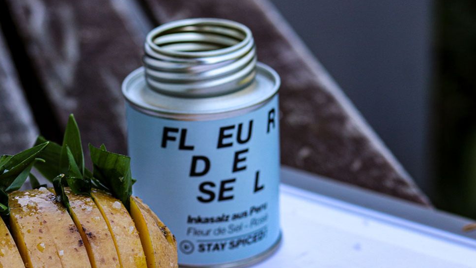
Query: For a two-finger grasp, how wide is the blue label at (210,182)? A rough figure will do. Spell it out.
Result: Six centimetres.
Query: which one closer to camera, the hasselback potato at (44,258) or the blue label at (210,182)?
Result: The hasselback potato.
